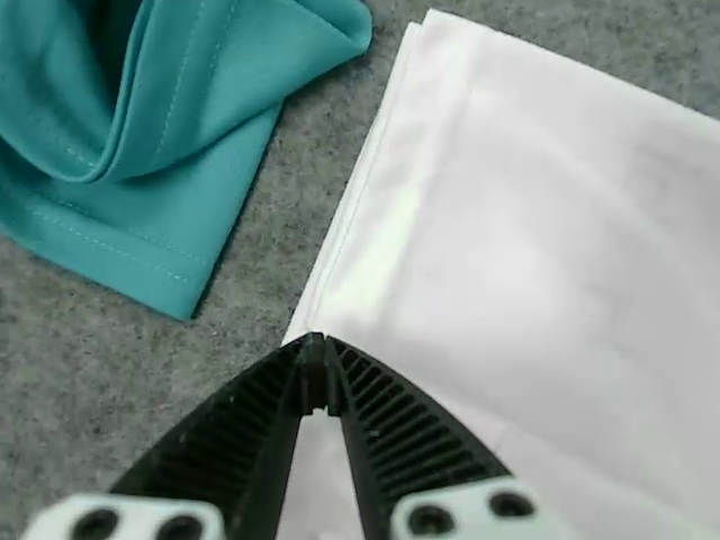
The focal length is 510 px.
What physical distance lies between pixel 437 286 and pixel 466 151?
3.9cm

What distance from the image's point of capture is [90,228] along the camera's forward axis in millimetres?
146

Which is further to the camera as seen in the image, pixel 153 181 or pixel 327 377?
pixel 153 181

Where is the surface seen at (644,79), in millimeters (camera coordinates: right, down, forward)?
(82, -52, 143)

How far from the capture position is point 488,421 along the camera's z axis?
14.0 centimetres

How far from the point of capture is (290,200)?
0.484 feet

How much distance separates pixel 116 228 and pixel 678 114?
161 mm

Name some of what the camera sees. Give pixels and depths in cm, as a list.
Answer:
- teal shirt [134,134]: 12.9 cm

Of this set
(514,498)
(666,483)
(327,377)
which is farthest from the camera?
(666,483)

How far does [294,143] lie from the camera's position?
0.487ft

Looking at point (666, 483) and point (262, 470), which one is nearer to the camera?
point (262, 470)

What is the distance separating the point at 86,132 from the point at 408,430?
114mm

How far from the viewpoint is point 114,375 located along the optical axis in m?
0.15

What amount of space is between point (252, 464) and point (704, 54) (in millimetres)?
158

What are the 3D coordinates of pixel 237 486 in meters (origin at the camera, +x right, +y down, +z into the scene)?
(-0.018, 0.036, 0.083)

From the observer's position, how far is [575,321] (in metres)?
0.14

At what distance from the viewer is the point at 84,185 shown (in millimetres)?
149

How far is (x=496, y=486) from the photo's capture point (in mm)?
78
